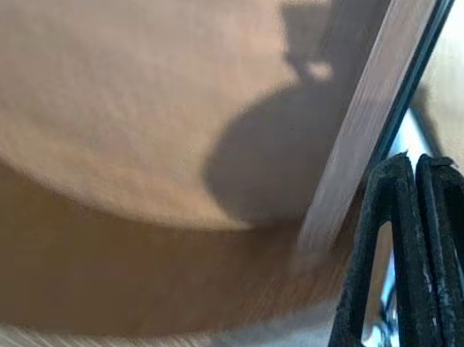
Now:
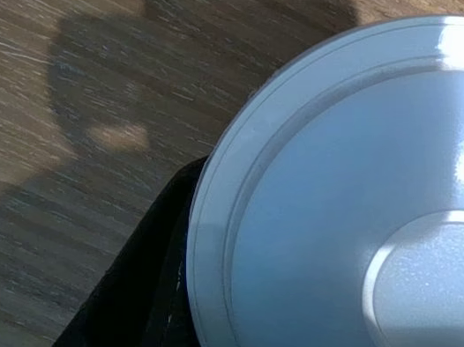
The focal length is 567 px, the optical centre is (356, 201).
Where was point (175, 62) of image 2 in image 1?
out of view
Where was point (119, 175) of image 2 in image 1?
out of view
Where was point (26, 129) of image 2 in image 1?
out of view
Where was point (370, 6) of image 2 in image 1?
out of view
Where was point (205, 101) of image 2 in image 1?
out of view
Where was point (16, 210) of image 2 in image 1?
out of view
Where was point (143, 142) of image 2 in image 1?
out of view
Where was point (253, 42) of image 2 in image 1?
out of view
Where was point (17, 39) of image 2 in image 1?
out of view
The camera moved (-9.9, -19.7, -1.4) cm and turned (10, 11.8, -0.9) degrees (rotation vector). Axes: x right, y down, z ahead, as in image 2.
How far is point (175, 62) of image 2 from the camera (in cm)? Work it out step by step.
In image 1: out of view, so can't triangulate
Depth: about 13.1 cm
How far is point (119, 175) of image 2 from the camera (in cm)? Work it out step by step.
In image 1: out of view, so can't triangulate
Depth: about 13.4 cm
